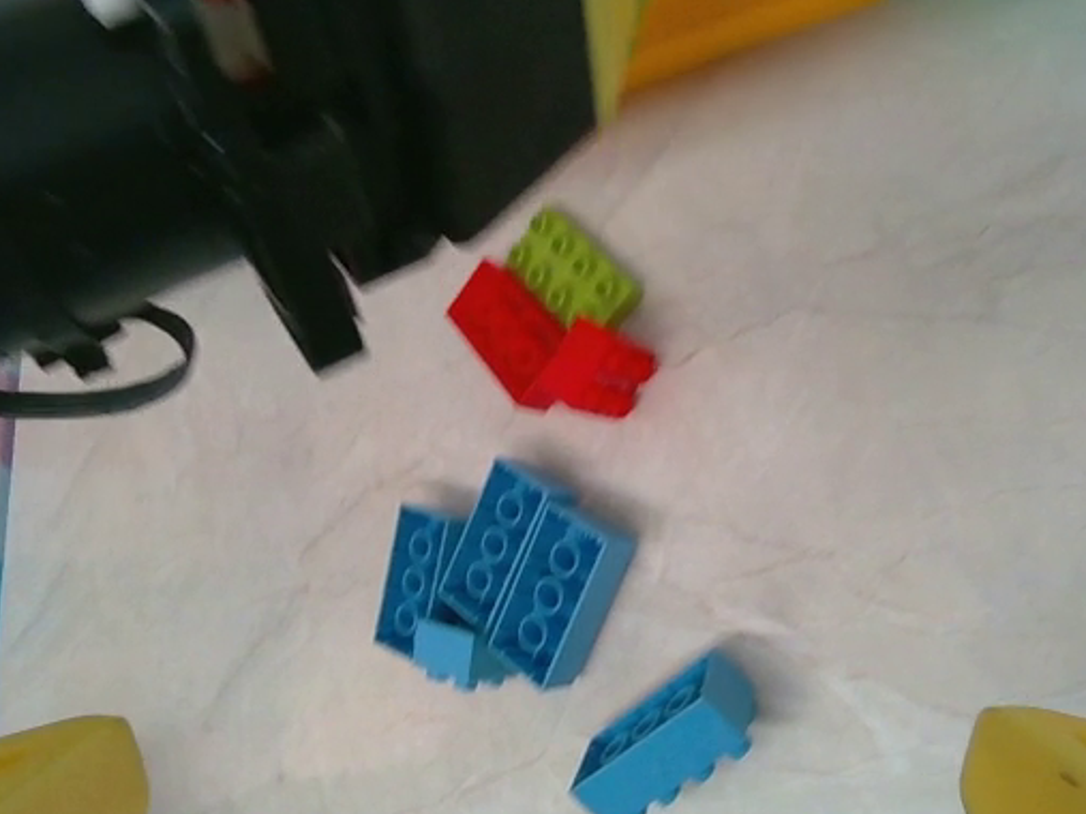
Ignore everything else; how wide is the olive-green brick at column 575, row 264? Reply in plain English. About 3.3 cm across.
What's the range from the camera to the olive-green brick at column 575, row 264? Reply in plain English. About 34.0 cm from the camera.
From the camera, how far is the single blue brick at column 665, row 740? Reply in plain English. Approximately 26.6 cm.
